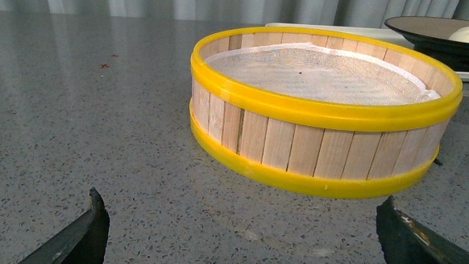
To bring the tool in line with the yellow-rimmed wooden steamer basket @ (325, 148), nudge it right.
The camera is separated from the yellow-rimmed wooden steamer basket @ (325, 148) by 20.0 cm.
